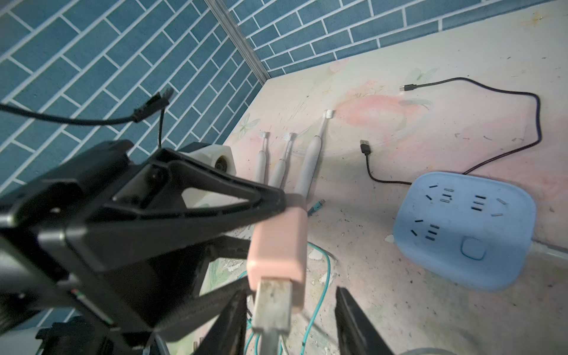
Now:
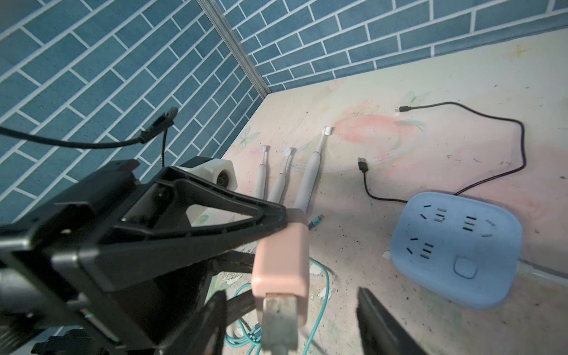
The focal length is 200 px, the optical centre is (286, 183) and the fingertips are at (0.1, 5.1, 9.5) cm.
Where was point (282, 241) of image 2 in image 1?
[279, 225]
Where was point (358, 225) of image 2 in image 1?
[360, 209]
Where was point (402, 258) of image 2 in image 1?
[406, 241]
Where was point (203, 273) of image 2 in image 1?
[200, 258]
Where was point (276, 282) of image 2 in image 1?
[272, 266]
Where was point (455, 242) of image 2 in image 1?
[463, 223]
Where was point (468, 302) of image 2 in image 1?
[475, 284]
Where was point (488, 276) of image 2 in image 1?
[498, 257]
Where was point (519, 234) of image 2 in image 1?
[533, 212]
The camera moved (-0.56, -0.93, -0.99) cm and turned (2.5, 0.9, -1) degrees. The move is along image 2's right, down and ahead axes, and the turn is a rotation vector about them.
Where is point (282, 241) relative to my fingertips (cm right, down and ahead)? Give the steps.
Match in image 1: (279, 225)
Lens distortion: small, but non-square pixels can throw off triangulation
Depth by eye ≈ 10.3 cm
Right of the camera ≈ -0.2 cm
Down from the camera ≈ 2.8 cm
From the fingertips = (right, down, depth) - fingertips = (-0.2, 2.8, 10.3) - (0.1, 5.1, 9.5) = (-0.3, -2.3, 0.8) cm
If I closed now, would that point be between the fingertips? no
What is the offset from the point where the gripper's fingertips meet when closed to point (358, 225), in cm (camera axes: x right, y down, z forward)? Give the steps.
Match in image 1: (360, 209)
Lens distortion: small
With the camera's turn undone = (360, 209) rotated by (-2.5, -0.9, 1) degrees = (356, 219)
Shift in y = 219 - 225 = -6 px, too small to triangulate
Depth by eye ≈ 29.6 cm
Right of the camera ≈ 10.6 cm
Down from the camera ≈ 5.8 cm
From the fingertips = (right, down, depth) - fingertips = (10.6, 5.8, 29.6) - (0.1, 5.1, 9.5) = (10.5, 0.7, 20.1) cm
If I closed now, would that point be between the fingertips? no
